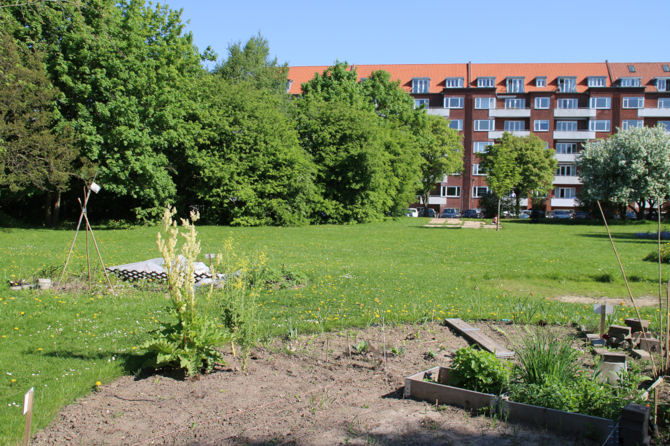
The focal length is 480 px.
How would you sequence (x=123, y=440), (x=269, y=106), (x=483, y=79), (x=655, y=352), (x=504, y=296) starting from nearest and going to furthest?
(x=123, y=440) < (x=655, y=352) < (x=504, y=296) < (x=269, y=106) < (x=483, y=79)

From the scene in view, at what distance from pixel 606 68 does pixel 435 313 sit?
6958cm

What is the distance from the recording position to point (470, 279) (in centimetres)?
1166

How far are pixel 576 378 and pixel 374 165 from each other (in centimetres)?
2984

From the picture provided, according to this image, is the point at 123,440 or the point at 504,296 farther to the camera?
the point at 504,296

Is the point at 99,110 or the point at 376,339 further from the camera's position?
the point at 99,110

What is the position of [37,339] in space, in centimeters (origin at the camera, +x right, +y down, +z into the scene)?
(-368, 144, 596)

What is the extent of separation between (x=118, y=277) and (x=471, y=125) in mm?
60157

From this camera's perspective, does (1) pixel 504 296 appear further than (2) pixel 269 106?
No

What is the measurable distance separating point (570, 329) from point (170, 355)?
516cm

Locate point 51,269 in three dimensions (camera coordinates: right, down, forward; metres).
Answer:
(-5.54, 0.91, 9.41)

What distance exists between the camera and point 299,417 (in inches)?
155

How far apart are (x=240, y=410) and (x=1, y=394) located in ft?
7.19

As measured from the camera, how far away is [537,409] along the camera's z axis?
3.77 metres

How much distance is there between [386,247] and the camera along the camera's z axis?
18.9 metres

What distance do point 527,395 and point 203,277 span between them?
24.0ft

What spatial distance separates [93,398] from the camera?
426cm

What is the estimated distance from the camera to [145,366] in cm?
491

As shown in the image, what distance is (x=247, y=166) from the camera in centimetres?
2983

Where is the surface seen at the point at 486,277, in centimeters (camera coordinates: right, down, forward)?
(374, 134, 1193)

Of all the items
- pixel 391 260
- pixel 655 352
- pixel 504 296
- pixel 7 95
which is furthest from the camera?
pixel 7 95

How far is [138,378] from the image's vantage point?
4746 millimetres

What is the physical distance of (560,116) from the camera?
208ft
